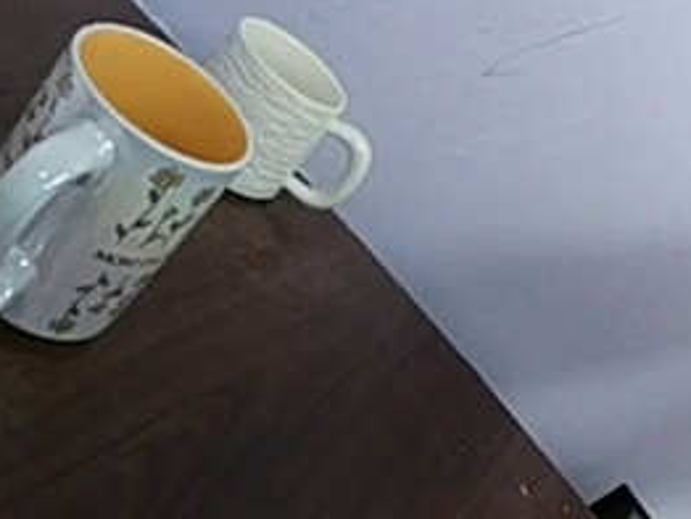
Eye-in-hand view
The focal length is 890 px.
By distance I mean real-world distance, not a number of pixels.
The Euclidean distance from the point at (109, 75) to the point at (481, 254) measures 41 cm.
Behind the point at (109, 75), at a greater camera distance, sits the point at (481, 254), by 35 cm.
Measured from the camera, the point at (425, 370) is 61 cm away.
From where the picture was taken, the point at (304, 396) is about 49 cm away.
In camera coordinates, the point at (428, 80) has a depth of 70 cm.
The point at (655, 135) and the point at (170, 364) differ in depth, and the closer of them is the point at (170, 364).
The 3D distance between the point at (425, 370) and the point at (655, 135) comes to 25 cm.
